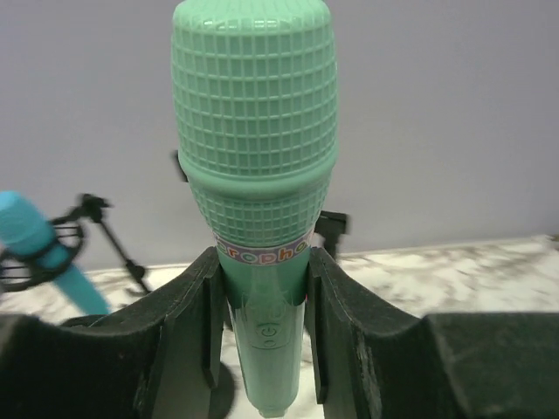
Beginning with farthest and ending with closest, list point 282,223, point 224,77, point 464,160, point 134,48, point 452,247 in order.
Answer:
point 452,247
point 464,160
point 134,48
point 282,223
point 224,77

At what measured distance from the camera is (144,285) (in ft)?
1.76

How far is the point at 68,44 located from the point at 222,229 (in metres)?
0.48

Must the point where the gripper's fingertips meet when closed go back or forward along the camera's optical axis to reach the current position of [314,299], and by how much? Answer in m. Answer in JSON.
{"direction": "back", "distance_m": 0.029}

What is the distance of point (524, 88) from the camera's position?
465mm

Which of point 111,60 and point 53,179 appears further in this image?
point 53,179

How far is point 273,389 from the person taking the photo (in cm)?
16.9

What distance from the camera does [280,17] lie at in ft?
0.23

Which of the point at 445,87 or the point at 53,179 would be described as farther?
the point at 53,179

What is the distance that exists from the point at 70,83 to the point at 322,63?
52.0cm

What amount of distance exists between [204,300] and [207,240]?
59.1cm

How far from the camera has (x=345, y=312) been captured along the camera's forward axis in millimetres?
79

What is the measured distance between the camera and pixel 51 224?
368mm

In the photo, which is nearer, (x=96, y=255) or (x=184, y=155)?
(x=184, y=155)

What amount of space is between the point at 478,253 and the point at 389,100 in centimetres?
35.7

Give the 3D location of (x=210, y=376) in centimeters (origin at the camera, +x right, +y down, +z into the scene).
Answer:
(-2.2, 5.2, 10.8)

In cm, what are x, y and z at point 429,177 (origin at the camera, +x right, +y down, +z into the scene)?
(24.5, -5.6, 56.8)

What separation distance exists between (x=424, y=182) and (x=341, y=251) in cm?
20.9

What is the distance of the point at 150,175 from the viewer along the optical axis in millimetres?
577

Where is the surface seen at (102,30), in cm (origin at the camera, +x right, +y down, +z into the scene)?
(-22.7, -22.9, 42.8)

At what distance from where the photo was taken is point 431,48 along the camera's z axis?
0.43 meters

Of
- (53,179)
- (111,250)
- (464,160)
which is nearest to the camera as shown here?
(464,160)

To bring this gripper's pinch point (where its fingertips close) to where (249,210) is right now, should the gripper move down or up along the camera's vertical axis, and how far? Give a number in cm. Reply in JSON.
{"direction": "up", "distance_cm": 2.0}

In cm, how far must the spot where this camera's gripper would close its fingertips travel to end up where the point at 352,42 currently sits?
37.8

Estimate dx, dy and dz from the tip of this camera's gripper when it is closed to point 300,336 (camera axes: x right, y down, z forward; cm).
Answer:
(1.5, 3.8, 0.8)

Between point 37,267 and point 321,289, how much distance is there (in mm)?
379

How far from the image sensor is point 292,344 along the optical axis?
153mm
